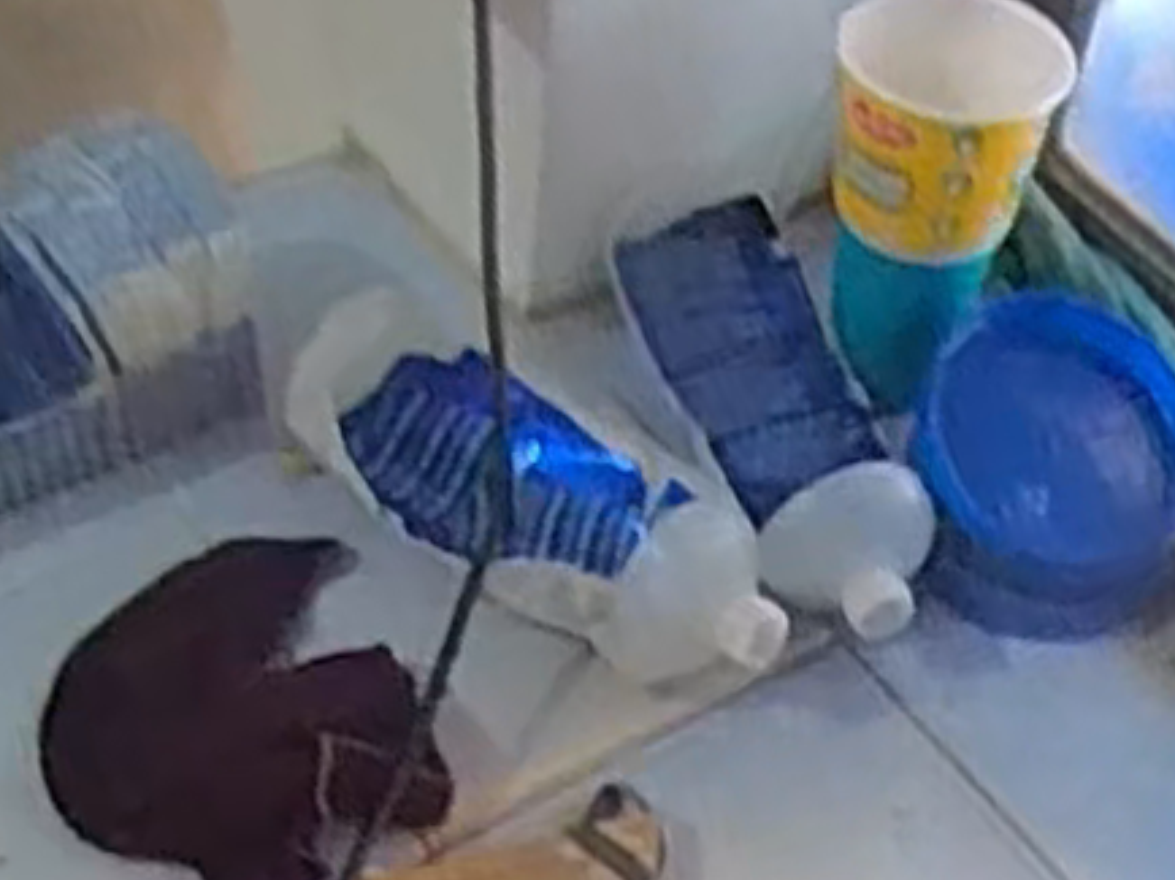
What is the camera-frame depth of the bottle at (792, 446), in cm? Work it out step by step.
Opposite edges: (670, 222), (897, 635)
Real size across the view ≈ 21.0 cm
Apparent size = sqrt((897 - 670)^2 + (635 - 222)^2) = 471 px
Focal length ≈ 2010 px
Distance = focal length * real size / apparent size = 2010 * 21.0 / 471 = 89.6 cm
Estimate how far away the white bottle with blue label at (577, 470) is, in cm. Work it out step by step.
Opposite edges: (306, 338), (778, 656)
Real size across the view ≈ 23.9 cm
Apparent size = sqrt((778 - 306)^2 + (656 - 338)^2) = 569 px
Distance = focal length * real size / apparent size = 2010 * 23.9 / 569 = 84.4 cm
